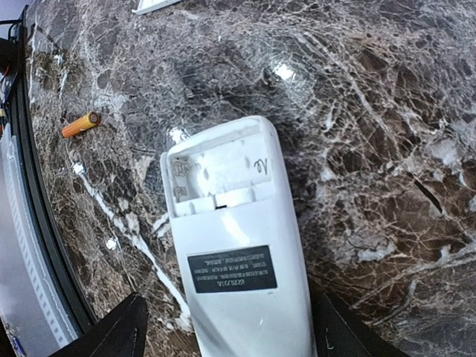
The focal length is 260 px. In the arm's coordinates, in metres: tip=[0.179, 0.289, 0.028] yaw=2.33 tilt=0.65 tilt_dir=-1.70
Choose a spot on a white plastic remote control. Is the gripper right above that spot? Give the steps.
White plastic remote control: at (238, 245)
Where the gripper would land: (233, 307)
Error right in the picture ≈ 0.002 m
Error up in the picture ≈ 0.027 m
Picture right, in the arm's axes = (cos(yaw), sin(yaw)) = (cos(2.33), sin(2.33)) = (-0.688, 0.725)
Picture up, in the arm's axes = (-sin(yaw), cos(yaw)) = (-0.725, -0.688)
Move = error right * picture right + error up * picture up = 0.002 * (-0.688, 0.725) + 0.027 * (-0.725, -0.688) = (-0.021, -0.017) m
Goal = tip + move = (0.179, 0.289) + (-0.021, -0.017) = (0.158, 0.272) m
Length of the move = sqrt((-0.021)^2 + (-0.017)^2) = 0.027 m
Lined up (within 0.02 m)? 0.027 >= 0.02, so no
